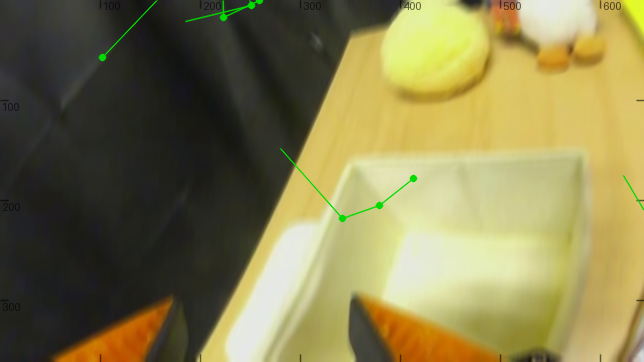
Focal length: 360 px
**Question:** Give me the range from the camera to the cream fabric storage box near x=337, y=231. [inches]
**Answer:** Roughly 12.3 in.

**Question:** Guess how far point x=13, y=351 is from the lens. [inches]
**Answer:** Roughly 23.3 in.

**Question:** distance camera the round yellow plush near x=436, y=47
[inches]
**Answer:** Roughly 17.4 in.

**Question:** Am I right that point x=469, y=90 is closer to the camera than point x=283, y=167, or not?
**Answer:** Yes.

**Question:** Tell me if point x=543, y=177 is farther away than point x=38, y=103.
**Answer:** No.

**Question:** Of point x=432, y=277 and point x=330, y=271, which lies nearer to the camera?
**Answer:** Point x=330, y=271.

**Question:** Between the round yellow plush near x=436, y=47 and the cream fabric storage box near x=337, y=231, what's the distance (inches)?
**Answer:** Roughly 12.3 in.

